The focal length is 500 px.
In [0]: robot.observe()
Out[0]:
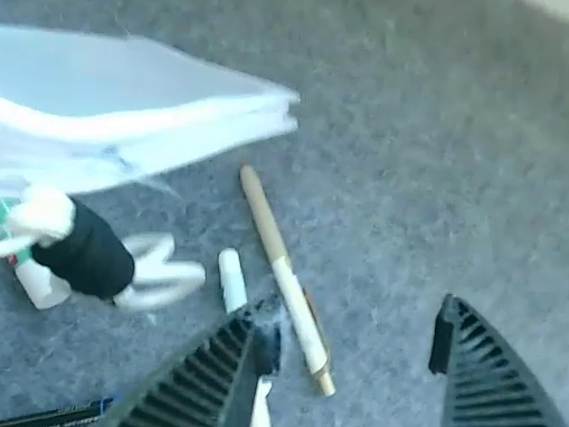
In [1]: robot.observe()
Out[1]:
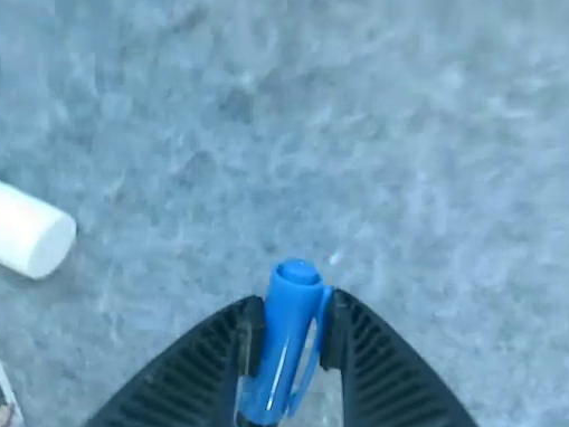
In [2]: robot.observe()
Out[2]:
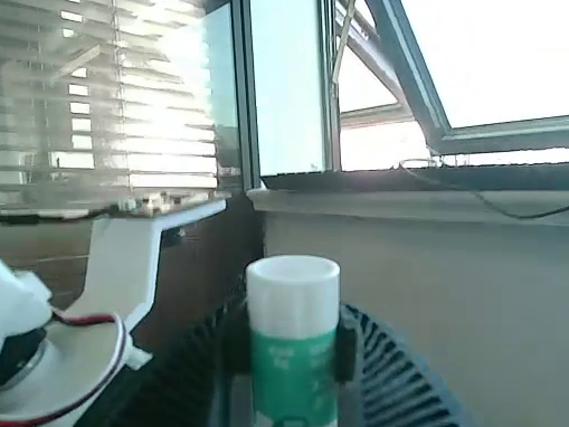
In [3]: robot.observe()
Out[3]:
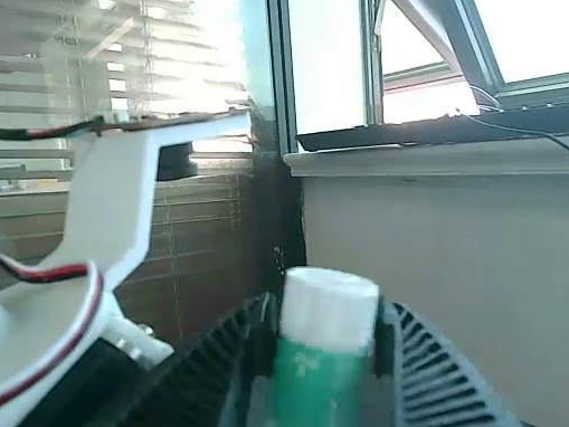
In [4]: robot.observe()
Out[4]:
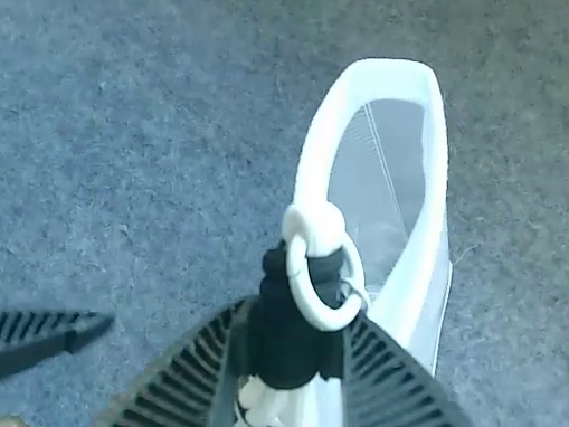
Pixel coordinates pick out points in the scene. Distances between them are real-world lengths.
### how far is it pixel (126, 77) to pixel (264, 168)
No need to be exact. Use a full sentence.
The actual distance between pixel (126, 77) and pixel (264, 168) is close to 13cm.

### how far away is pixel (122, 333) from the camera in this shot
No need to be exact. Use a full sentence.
Pixel (122, 333) has a depth from the camera of 34cm.

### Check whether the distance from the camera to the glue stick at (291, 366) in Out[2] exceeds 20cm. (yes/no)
no

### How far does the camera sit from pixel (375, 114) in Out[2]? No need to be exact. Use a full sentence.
The camera is separated from pixel (375, 114) in Out[2] by 124cm.

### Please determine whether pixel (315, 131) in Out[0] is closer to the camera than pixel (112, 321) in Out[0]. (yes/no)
no

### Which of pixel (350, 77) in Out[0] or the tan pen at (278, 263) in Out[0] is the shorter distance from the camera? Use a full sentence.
For pixel (350, 77) in Out[0] versus the tan pen at (278, 263) in Out[0], closer to the camera is the tan pen at (278, 263) in Out[0].

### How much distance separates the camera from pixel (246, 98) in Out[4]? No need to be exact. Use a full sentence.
The range from the camera to pixel (246, 98) in Out[4] is 38cm.

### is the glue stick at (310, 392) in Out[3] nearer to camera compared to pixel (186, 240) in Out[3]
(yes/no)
yes

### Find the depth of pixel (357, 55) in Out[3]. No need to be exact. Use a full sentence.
Pixel (357, 55) in Out[3] lies at roughly 84cm from the camera.

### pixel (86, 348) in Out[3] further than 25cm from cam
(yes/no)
no

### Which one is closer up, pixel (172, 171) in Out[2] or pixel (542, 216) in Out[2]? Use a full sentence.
Of pixel (172, 171) in Out[2] and pixel (542, 216) in Out[2], the shallower in depth is pixel (542, 216) in Out[2].

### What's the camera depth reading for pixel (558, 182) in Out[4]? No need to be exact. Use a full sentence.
From where the picture was taken, pixel (558, 182) in Out[4] is about 35cm away.

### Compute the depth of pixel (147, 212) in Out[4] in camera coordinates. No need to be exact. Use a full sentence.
The estimated depth of pixel (147, 212) in Out[4] from the camera is 36cm.

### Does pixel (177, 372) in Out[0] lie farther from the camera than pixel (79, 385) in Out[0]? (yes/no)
no

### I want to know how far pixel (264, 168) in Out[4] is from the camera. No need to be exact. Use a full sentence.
From the lens, pixel (264, 168) in Out[4] is about 37cm away.

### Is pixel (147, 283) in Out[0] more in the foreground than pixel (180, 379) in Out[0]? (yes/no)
no

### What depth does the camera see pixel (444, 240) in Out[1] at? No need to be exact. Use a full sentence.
From the look of it, pixel (444, 240) in Out[1] is 13cm from the camera.

